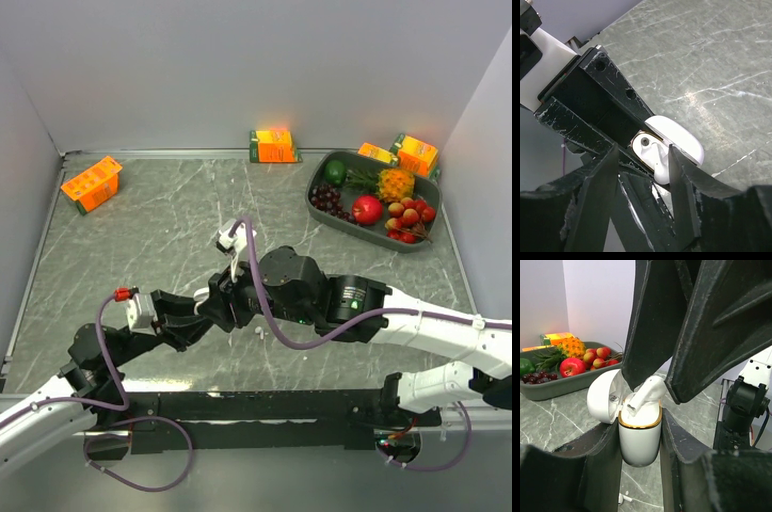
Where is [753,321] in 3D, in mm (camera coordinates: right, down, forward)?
(54, -32, 100)

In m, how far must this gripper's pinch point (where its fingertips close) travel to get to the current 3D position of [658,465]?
0.31

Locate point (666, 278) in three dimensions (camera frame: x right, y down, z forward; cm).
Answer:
(1.2, -6.4, 12.0)

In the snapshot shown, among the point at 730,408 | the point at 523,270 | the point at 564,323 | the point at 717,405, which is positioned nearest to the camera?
the point at 730,408

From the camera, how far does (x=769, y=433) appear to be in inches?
20.99

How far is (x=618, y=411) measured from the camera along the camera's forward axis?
0.371 feet

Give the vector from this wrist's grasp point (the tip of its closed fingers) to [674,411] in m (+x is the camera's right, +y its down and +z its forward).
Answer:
(0.085, 0.053, 0.443)

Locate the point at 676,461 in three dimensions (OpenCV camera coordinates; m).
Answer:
(0.009, 0.022, 0.061)

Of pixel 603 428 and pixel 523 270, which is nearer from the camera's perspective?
pixel 603 428

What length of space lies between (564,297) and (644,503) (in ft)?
2.81

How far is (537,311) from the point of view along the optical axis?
0.80 meters

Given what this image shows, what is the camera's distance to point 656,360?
130 mm

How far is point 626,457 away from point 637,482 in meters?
0.32

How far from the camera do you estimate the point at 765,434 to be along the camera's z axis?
20.79 inches

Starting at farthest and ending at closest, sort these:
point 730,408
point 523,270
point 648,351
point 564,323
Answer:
1. point 564,323
2. point 523,270
3. point 730,408
4. point 648,351

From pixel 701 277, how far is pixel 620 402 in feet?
0.23

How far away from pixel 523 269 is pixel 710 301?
0.85 metres

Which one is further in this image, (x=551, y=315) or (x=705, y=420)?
(x=551, y=315)

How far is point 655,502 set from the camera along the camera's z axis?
1.169 feet

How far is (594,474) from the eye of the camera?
6.9 centimetres

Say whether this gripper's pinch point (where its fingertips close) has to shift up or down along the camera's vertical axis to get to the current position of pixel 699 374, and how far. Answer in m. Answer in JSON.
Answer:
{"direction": "up", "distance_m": 0.024}

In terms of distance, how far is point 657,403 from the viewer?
0.373 feet

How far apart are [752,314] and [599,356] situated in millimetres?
651

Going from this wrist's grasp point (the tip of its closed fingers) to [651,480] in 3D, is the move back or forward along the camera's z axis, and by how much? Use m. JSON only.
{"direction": "forward", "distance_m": 0.243}

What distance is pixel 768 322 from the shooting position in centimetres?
10.4

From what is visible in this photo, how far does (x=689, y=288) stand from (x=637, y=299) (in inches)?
1.51

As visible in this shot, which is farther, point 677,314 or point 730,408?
point 730,408
